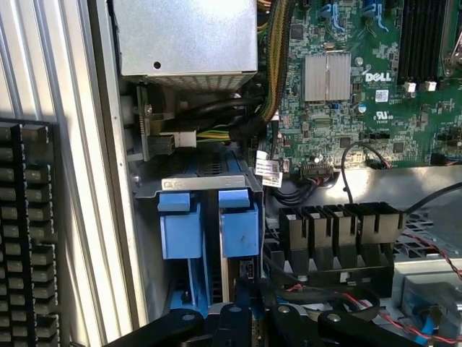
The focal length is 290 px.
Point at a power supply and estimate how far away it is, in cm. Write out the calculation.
Pixel: (184, 37)
Edges: (118, 45), (256, 45)
Apparent size = 256 - 118 = 138 px
Actual size ≈ 6.1 cm
Depth = focal length * actual size / apparent size = 290 * 6.1 / 138 = 12.8 cm
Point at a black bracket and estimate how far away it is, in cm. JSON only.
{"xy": [339, 231], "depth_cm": 22.7}
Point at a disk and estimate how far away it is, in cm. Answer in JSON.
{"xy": [238, 231], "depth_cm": 15.7}
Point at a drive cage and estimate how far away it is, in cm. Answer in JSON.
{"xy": [144, 189], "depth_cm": 15.0}
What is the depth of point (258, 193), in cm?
15.4
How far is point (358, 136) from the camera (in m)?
0.286
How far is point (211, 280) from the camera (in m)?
0.213
